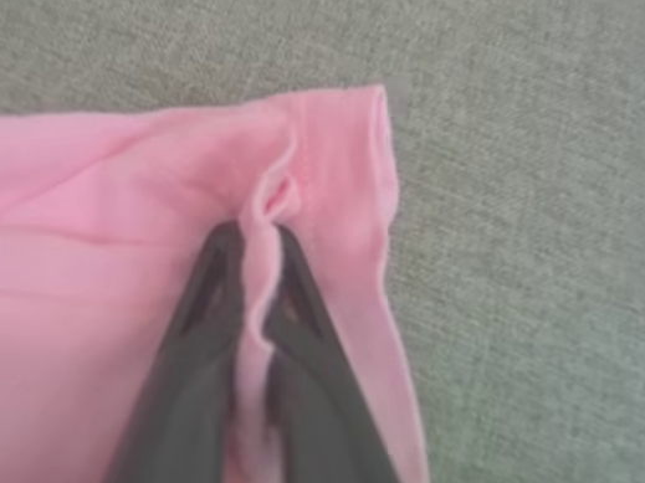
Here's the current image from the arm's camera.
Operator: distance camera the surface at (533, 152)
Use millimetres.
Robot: Approximately 125 millimetres
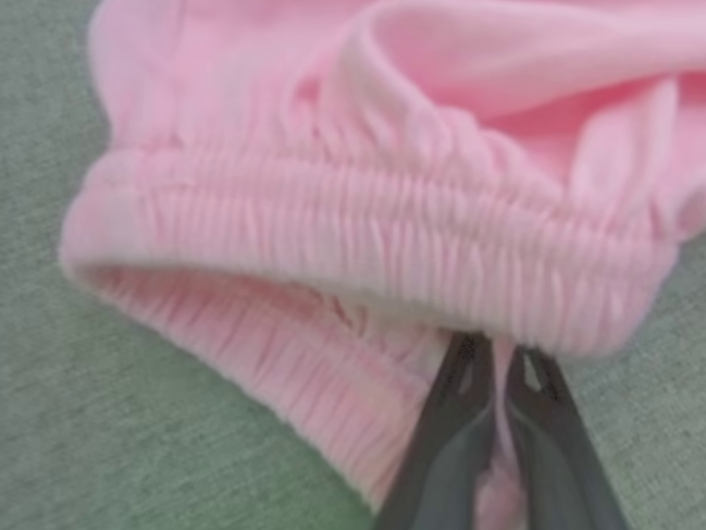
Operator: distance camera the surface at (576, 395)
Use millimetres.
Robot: Approximately 98 millimetres
